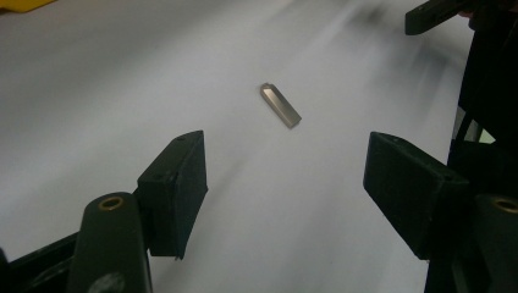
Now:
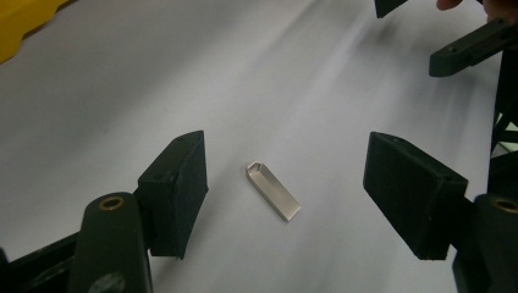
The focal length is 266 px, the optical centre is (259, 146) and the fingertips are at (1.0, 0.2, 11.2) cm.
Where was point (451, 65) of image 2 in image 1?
[421, 23]
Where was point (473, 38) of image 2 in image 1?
[437, 3]
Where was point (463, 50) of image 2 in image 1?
[429, 9]
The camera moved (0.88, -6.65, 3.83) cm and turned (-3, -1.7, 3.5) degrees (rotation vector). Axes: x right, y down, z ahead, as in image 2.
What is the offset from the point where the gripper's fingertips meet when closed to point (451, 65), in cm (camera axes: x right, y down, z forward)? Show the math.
In image 1: (421, 23)
Lens distortion: small
Corrected for the turn = (421, 23) rotated by (3, 1.7, -3.5) degrees = (428, -7)
Parallax in y = -7 - 65 = -72 px
Pixels from centre = -7 - 146 = -153 px
Depth = (focal length * move down - pixels from centre * move ahead) / parallax = (266 * (-6.65) - (-153) * 3.83) / (-72) = (-1768.9 - (-585.99)) / (-72) = -1182.91 / (-72) = 16.4 cm
Right of the camera ≈ 12.0 cm
Down from the camera ≈ -5.1 cm
Offset = (right, down, depth) - fingertips = (12.0, -5.1, 16.4) - (1.0, 0.2, 11.2) = (11.0, -5.3, 5.2) cm
If I closed now, would that point be between the fingertips? no
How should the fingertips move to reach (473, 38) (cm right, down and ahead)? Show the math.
In image 1: (437, 3)
Lens distortion: small
Corrected for the turn = (437, 3) rotated by (3, 1.7, -3.5) degrees = (445, -30)
Parallax in y = -30 - 38 = -68 px
Pixels from centre = -30 - 146 = -176 px
Depth = (focal length * move down - pixels from centre * move ahead) / parallax = (266 * (-6.65) - (-176) * 3.83) / (-68) = (-1768.9 - (-674.08)) / (-68) = -1094.82 / (-68) = 16.1 cm
Right of the camera ≈ 13.1 cm
Down from the camera ≈ -6.7 cm
Offset = (right, down, depth) - fingertips = (13.1, -6.7, 16.1) - (1.0, 0.2, 11.2) = (12.1, -6.9, 4.9) cm
If I closed now, would that point be between the fingertips? no
